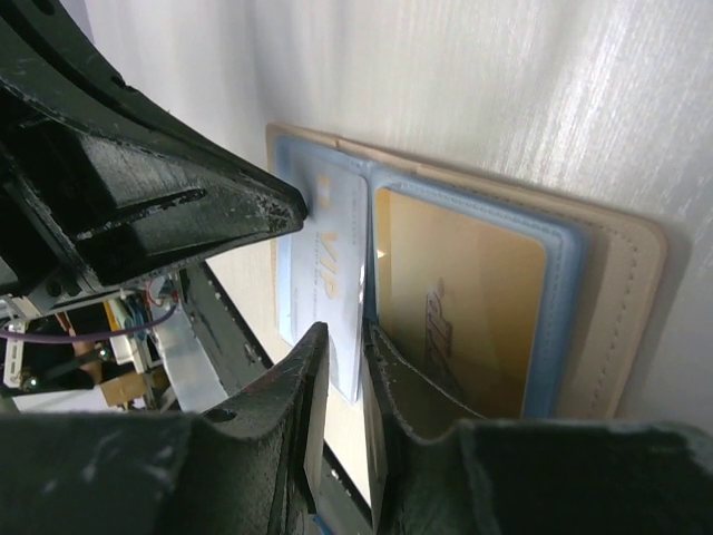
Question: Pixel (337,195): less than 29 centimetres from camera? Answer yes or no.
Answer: Yes.

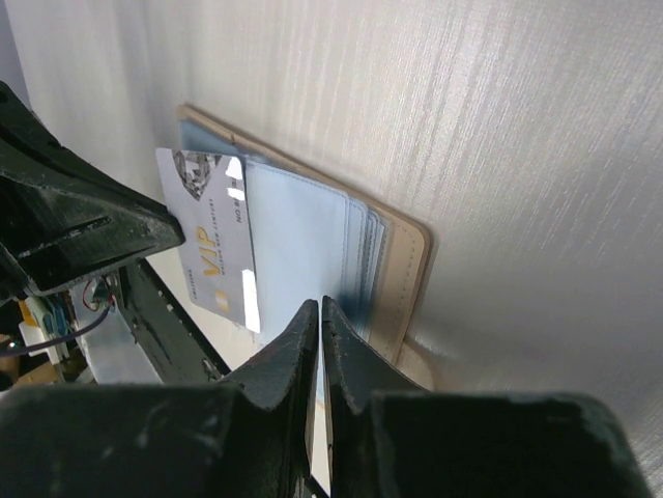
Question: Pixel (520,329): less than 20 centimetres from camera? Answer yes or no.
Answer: Yes.

